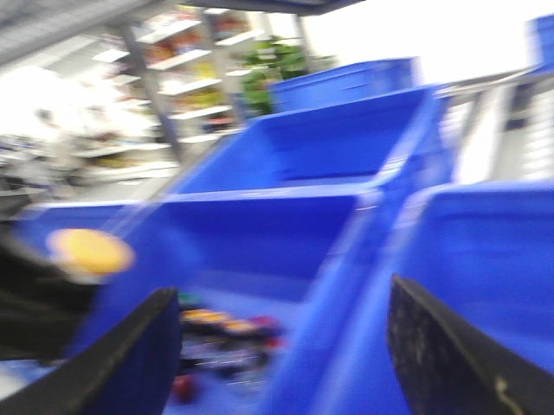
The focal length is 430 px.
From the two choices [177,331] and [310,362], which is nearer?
[177,331]

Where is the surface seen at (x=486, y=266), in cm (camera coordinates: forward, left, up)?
(47.0, -23.2, -7.6)

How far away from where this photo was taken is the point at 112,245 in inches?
9.87

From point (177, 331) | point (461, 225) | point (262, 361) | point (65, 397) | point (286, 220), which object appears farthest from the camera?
point (286, 220)

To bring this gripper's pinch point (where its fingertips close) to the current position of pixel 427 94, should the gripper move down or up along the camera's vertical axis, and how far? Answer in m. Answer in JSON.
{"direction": "up", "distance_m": 0.207}

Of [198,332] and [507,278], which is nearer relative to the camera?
[507,278]

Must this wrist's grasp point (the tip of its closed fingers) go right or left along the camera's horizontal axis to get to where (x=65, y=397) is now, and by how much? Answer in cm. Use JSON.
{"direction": "left", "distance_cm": 3.6}

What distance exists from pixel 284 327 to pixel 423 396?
52.2 cm

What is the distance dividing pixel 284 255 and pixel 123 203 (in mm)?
347

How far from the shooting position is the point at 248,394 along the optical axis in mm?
495

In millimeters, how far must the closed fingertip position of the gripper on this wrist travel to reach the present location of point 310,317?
260

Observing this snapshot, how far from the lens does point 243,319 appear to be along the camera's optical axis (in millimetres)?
638

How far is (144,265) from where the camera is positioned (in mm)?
719

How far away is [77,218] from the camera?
94.1 centimetres

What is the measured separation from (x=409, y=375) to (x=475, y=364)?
0.104 feet

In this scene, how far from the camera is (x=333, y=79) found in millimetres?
1616

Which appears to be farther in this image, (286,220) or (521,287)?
(286,220)

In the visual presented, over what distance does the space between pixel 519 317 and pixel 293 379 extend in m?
0.283

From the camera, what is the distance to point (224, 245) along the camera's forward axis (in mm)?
720

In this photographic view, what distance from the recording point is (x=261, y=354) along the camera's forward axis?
53.4 cm

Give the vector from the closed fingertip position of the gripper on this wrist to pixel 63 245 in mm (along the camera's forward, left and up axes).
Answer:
(119, 119, 5)

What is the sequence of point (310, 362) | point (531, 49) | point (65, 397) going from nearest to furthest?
point (65, 397) < point (310, 362) < point (531, 49)

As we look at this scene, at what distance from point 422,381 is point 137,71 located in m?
1.379

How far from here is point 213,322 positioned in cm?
62.1

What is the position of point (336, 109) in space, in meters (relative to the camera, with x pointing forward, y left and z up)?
(0.832, -0.121, 0.172)

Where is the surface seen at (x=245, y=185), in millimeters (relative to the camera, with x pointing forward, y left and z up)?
(920, 63, 26)

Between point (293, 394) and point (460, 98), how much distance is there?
91.2cm
